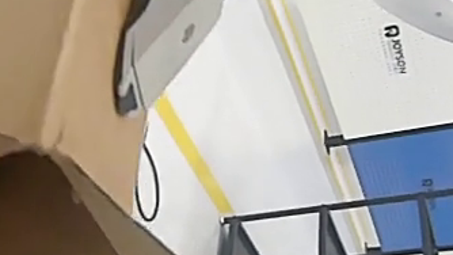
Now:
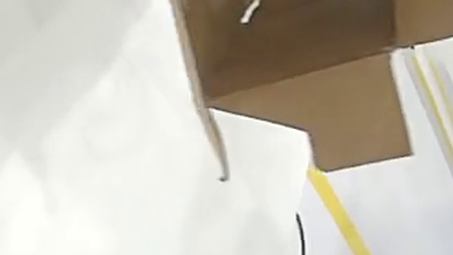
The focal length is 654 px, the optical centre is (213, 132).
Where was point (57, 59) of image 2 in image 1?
out of view
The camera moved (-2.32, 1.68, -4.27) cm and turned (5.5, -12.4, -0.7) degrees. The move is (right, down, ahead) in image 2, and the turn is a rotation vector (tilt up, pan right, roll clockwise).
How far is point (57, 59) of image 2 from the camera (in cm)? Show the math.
Match in image 1: out of view, so can't triangulate
Depth ≈ 36.1 cm
